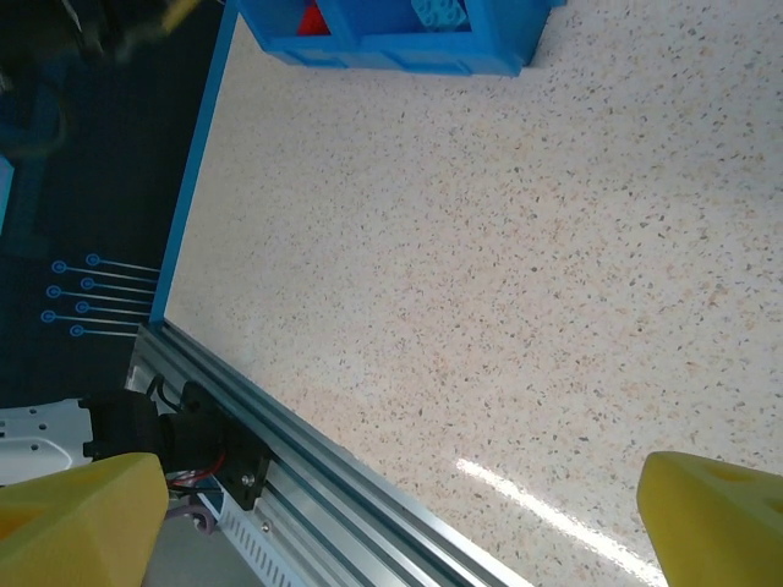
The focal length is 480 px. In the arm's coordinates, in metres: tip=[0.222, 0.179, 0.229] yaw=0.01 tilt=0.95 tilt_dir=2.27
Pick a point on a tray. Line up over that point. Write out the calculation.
Tray: pixel (404, 51)
Where the gripper would land: (672, 429)
Offset right in the image ≈ -0.134 m
Offset up in the image ≈ 0.273 m
Image right, in the arm's axes = (cos(yaw), sin(yaw)) = (cos(0.01), sin(0.01)) = (1.000, 0.010)
Image up, in the arm's axes = (-sin(yaw), cos(yaw)) = (-0.010, 1.000)
Move = offset right * image right + offset up * image up = -0.134 * (1.000, 0.010) + 0.273 * (-0.010, 1.000) = (-0.137, 0.272) m
New position = tip + move = (0.222, 0.179) + (-0.137, 0.272) = (0.085, 0.451) m
Length of the move = sqrt((-0.137)^2 + 0.272^2) = 0.305 m
Lined up to begin with (within 0.02 m)? 0.305 >= 0.02, so no
